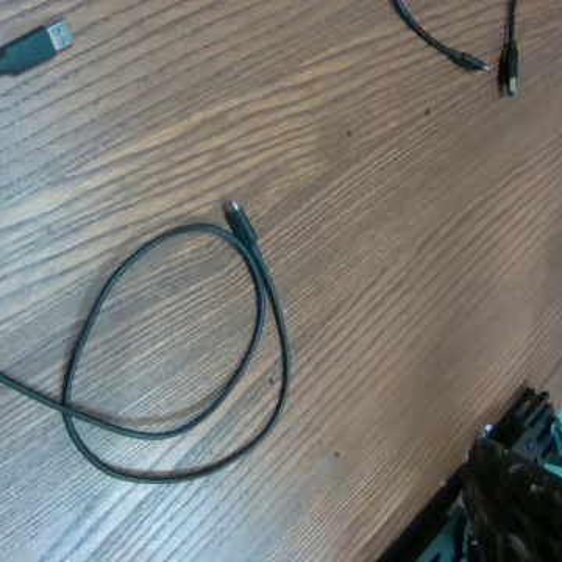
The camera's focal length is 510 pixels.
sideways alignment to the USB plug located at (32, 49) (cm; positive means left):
9.7
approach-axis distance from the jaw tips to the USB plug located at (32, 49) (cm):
20.8
